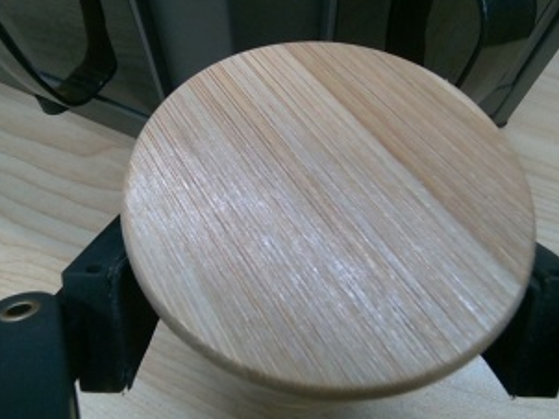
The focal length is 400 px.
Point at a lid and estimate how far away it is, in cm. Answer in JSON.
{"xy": [330, 215], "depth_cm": 6.6}
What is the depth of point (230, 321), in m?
0.058
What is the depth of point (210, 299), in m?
0.060
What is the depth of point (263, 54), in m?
0.083
